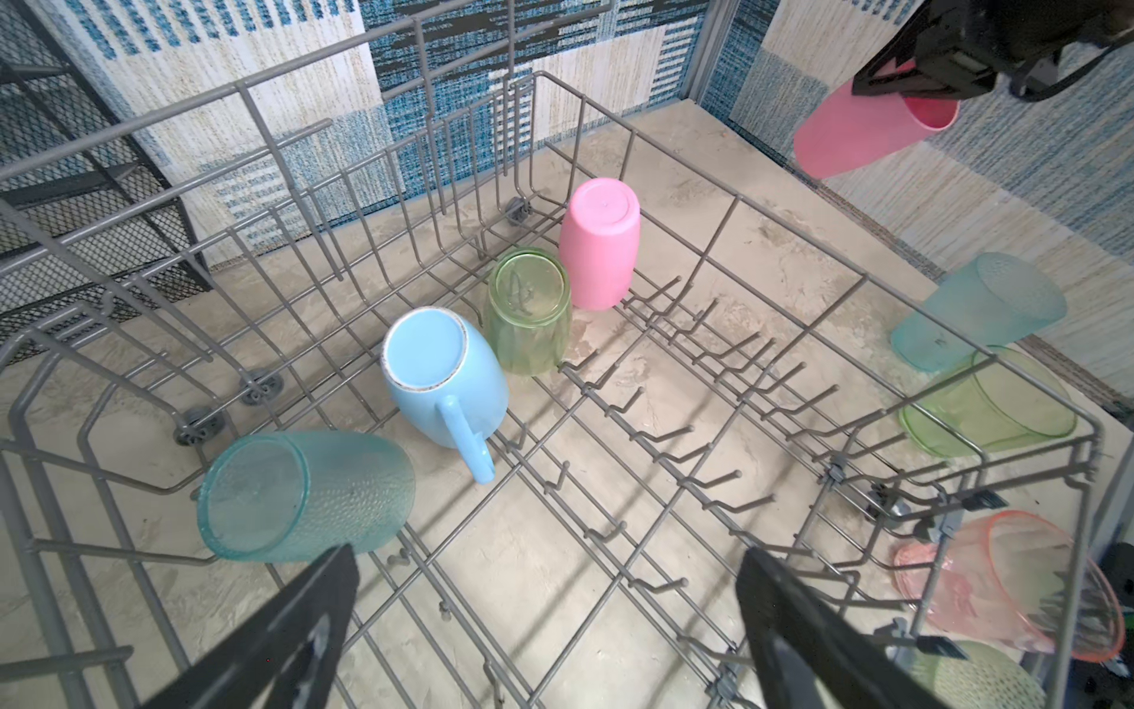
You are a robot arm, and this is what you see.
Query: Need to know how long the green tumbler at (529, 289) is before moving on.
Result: 101 mm.
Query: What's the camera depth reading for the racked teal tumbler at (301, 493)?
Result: 200 mm.
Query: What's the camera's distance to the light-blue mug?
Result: 250 mm.
